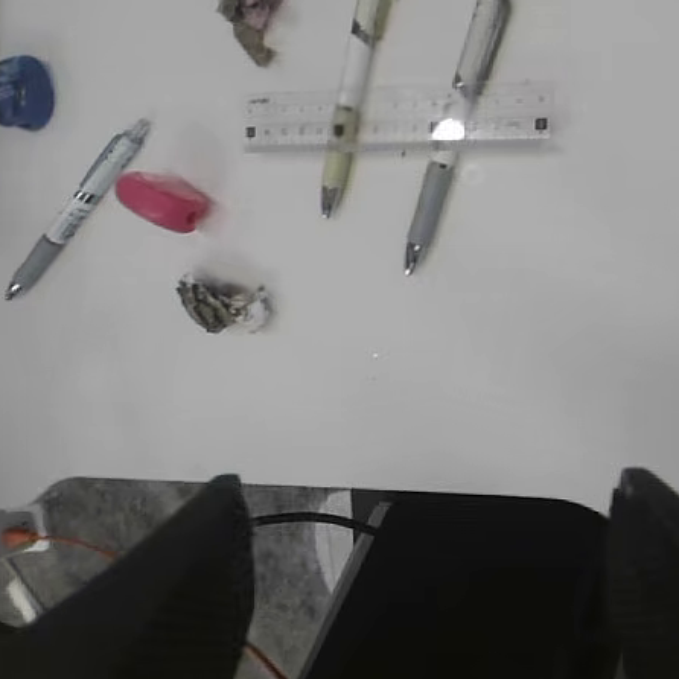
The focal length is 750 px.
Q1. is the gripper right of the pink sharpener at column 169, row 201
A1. Yep

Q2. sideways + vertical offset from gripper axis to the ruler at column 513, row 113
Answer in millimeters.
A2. Move 45 millimeters to the right and 25 millimeters up.

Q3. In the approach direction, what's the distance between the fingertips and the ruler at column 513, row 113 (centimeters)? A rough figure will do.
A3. Estimated 25 centimeters.

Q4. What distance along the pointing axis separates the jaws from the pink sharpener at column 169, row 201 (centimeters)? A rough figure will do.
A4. The pink sharpener at column 169, row 201 is 28 centimeters ahead.

